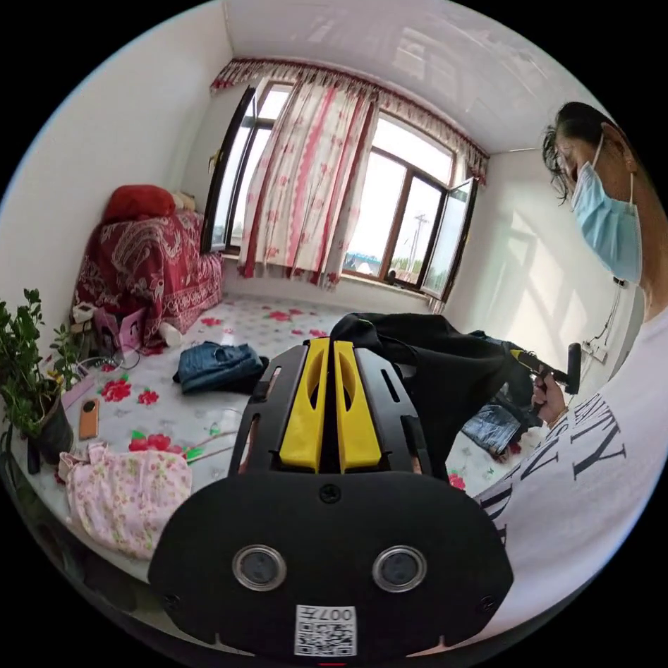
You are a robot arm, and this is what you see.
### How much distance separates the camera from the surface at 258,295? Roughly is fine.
78 inches

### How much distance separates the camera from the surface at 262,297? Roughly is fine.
79 inches

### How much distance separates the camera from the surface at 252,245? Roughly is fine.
64 inches

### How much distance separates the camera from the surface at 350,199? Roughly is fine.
67 inches

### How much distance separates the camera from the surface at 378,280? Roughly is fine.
91 inches

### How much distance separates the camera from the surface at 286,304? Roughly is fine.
79 inches

